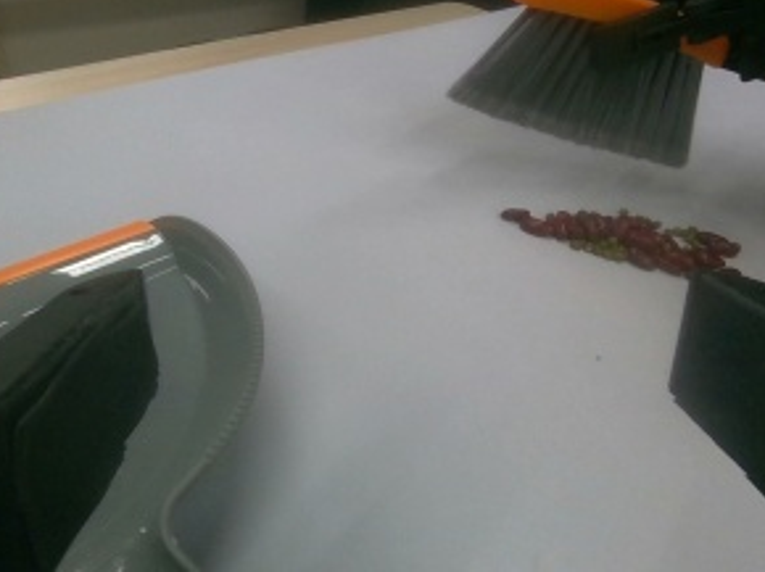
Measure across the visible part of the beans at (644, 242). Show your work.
Real size: about 10.7 cm
Endpoints: (517, 208), (726, 264)
Apparent size = sqrt((726 - 517)^2 + (264 - 208)^2) = 216 px
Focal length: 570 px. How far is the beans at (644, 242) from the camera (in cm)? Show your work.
Distance from the camera = focal length * real size / apparent size = 570 * 10.7 / 216 = 28.2 cm
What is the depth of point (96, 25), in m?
1.391
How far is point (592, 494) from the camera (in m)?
0.182
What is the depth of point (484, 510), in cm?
17.5
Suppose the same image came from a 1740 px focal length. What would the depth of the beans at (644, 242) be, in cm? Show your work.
Distance from the camera = focal length * real size / apparent size = 1740 * 10.7 / 216 = 86.2 cm
